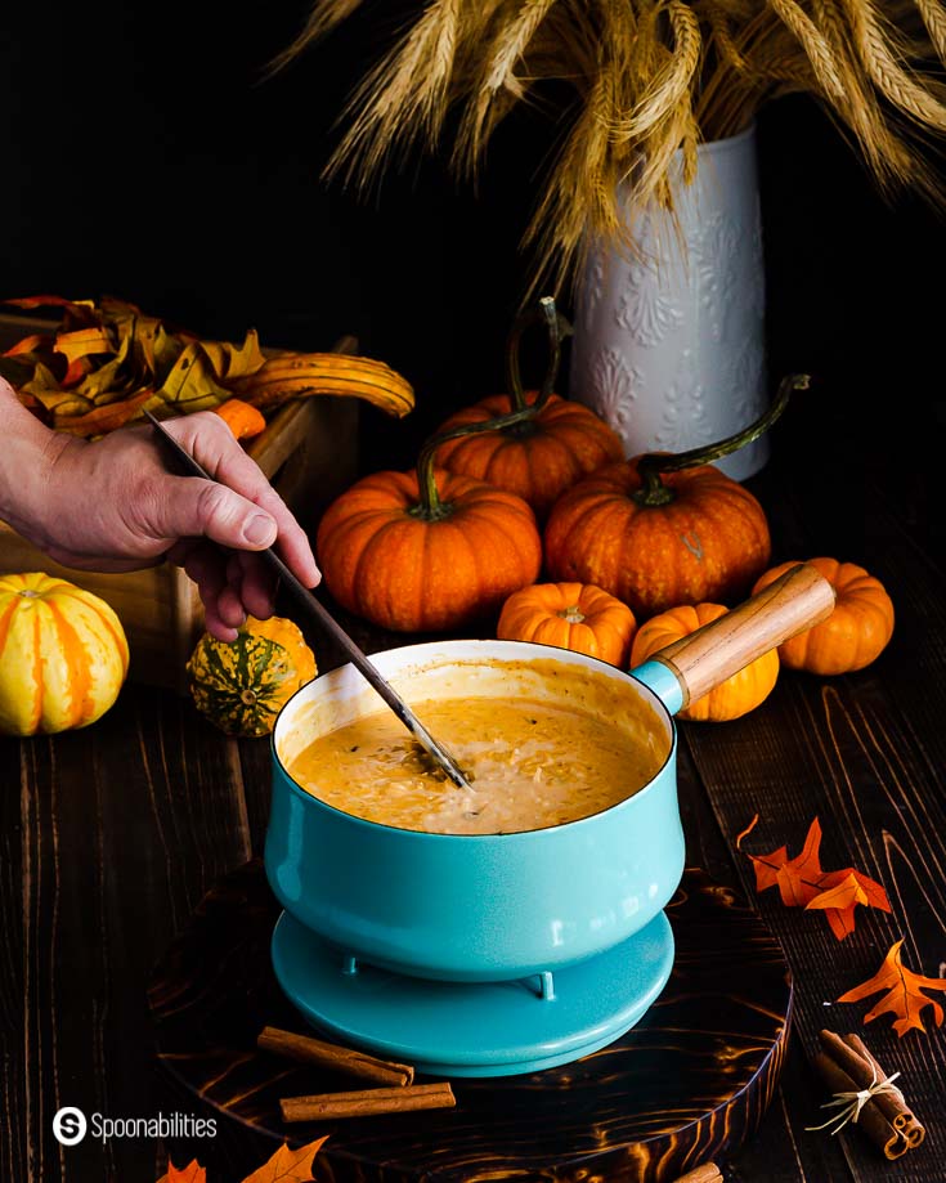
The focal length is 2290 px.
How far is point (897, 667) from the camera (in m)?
1.396
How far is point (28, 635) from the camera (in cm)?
129.3
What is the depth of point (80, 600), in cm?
131.7
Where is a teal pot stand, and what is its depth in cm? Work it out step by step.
Location: (473, 1006)
Opposite edges: (291, 1002), (650, 1006)
Span in the image = sqrt((650 - 291)^2 + (1006 - 1002)^2) = 359 px
True span: about 15.7 cm
Distance = focal length * true span / span in the image = 2290 * 15.7 / 359 = 100.1 cm
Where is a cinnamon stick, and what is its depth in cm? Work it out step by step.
Location: (367, 1102)
Opposite edges: (281, 1110), (453, 1096)
Span in the image = sqrt((453 - 281)^2 + (1110 - 1096)^2) = 173 px
True span: about 7.3 cm
Distance = focal length * true span / span in the image = 2290 * 7.3 / 173 = 96.6 cm
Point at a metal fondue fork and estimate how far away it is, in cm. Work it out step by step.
Location: (332, 630)
Opposite edges: (144, 413), (471, 792)
Span in the image = sqrt((471 - 144)^2 + (792 - 413)^2) = 501 px
True span: about 22.1 cm
Distance = focal length * true span / span in the image = 2290 * 22.1 / 501 = 101.0 cm
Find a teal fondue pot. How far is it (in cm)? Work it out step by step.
Location: (497, 896)
Opposite edges: (319, 1027), (814, 572)
Span in the image = sqrt((814 - 319)^2 + (1027 - 572)^2) = 672 px
True span: about 28.7 cm
Distance = focal length * true span / span in the image = 2290 * 28.7 / 672 = 97.8 cm
